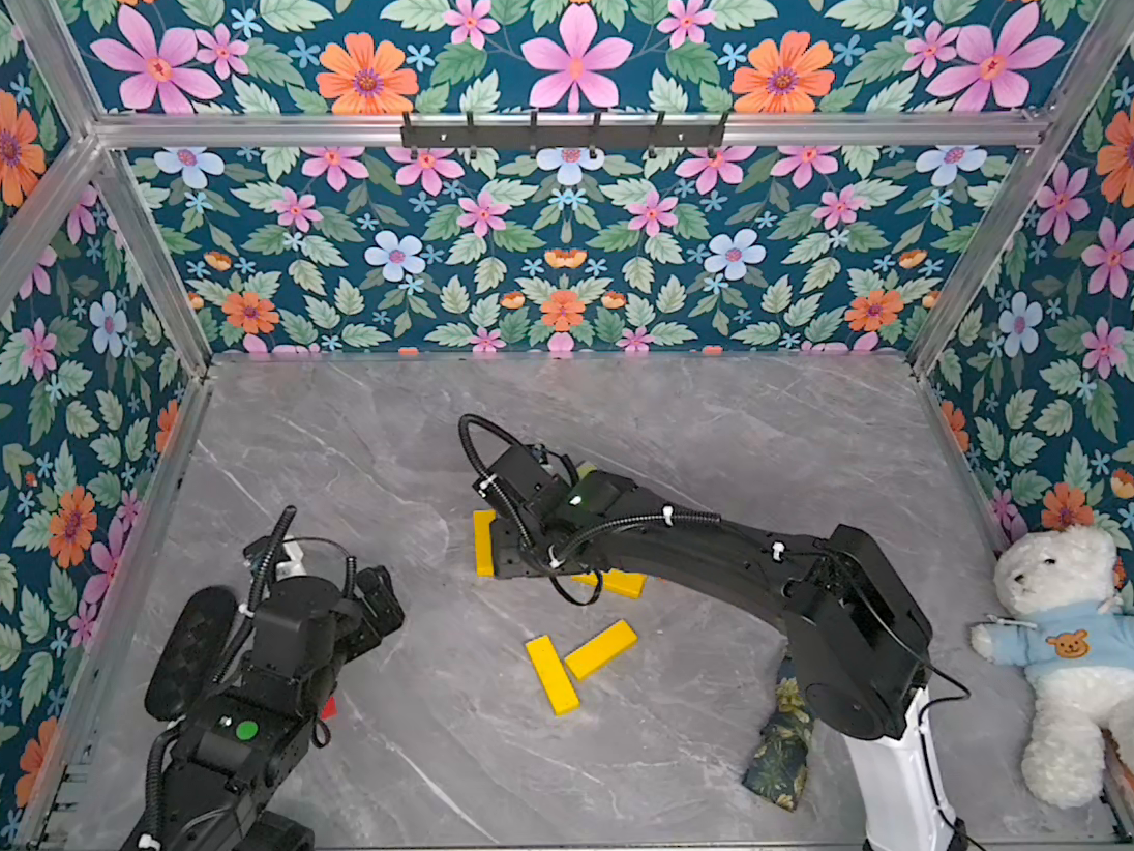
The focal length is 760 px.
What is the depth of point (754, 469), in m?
1.095
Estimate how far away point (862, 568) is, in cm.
52.8
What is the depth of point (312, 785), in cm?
82.4
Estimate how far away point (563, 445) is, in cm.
111.7
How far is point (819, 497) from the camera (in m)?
1.067
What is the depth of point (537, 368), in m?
1.221
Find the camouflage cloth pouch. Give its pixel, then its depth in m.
(776, 768), 0.805 m
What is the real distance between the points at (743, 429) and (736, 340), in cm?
18.1
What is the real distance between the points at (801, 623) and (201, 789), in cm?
42.9
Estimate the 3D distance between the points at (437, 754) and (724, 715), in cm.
33.0
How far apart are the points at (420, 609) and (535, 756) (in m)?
0.227
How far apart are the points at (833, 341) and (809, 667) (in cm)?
85.7
